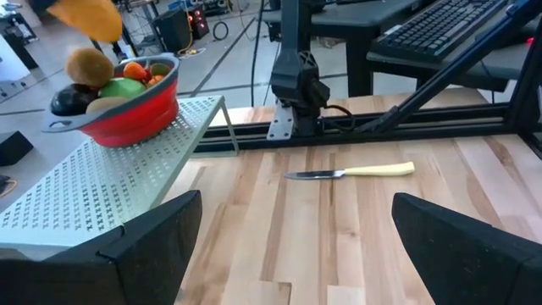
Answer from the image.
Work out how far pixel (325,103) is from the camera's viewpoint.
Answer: 518 millimetres.
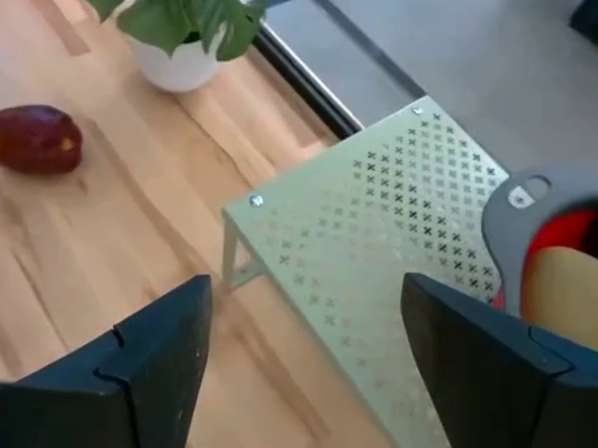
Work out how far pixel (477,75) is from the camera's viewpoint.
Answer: 2016 millimetres.
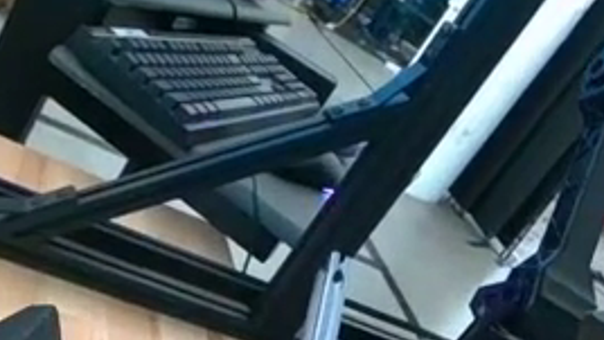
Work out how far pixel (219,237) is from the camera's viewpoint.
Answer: 721 millimetres.
